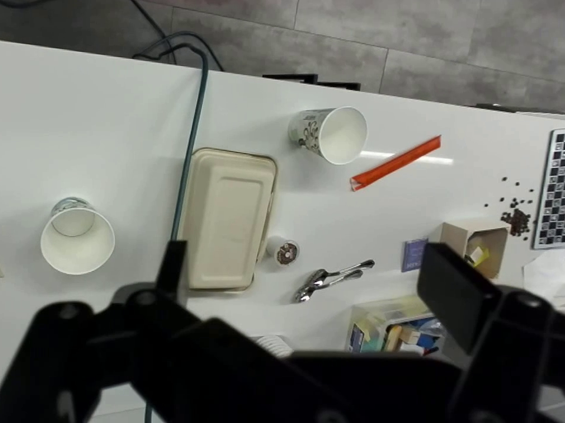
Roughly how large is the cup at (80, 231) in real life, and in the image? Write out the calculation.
Physical size ≈ 8.8 cm
Endpoints: (51, 266), (98, 212)
Apparent size = √((98 − 51)² + (266 − 212)²) = 72 px
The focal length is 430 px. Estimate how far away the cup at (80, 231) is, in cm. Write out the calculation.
Depth = focal length × physical size / apparent size = 430 × 8.8 / 72 = 52.6 cm
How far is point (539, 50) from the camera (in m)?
2.077
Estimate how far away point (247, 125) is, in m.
0.696
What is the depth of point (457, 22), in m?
1.849
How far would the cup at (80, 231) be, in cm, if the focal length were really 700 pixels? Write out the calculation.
Depth = focal length × physical size / apparent size = 700 × 8.8 / 72 = 85.6 cm
